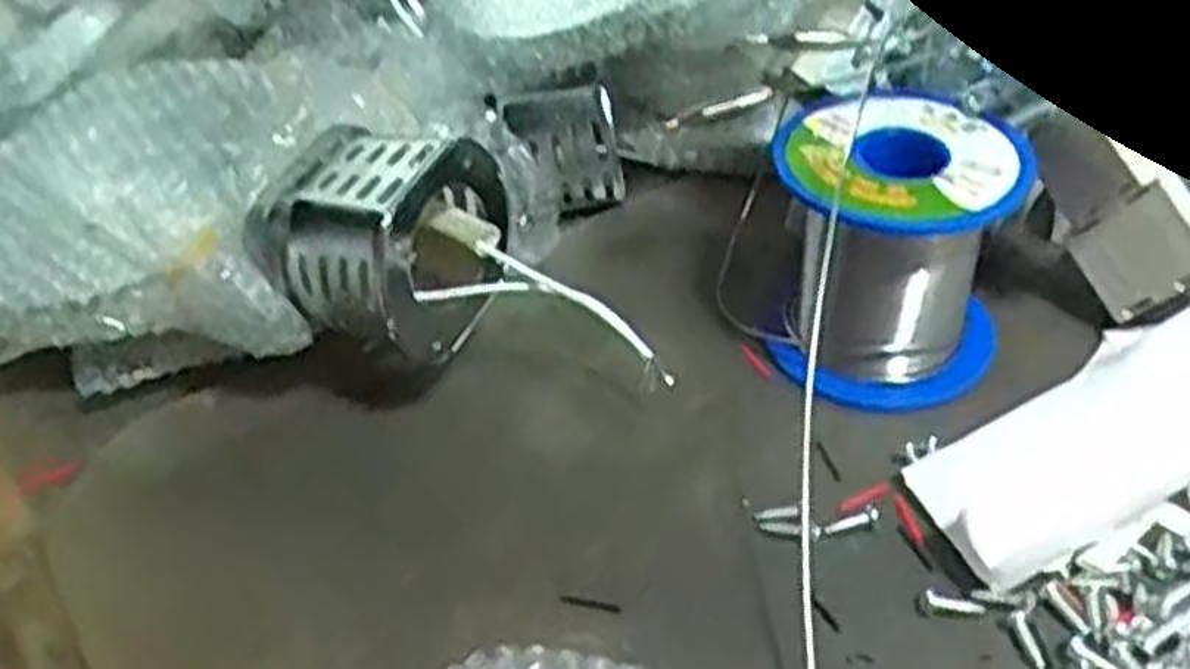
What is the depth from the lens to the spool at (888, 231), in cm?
32.1
